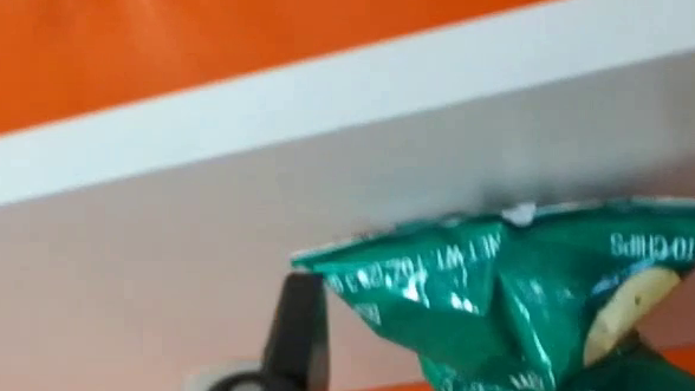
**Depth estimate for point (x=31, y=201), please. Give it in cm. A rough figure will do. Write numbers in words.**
Twenty-seven centimetres

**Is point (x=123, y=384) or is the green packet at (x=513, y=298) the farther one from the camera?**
Point (x=123, y=384)

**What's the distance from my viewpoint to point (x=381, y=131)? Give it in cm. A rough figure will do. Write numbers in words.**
Twenty-five centimetres

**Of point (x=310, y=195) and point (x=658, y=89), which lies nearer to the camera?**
Point (x=658, y=89)

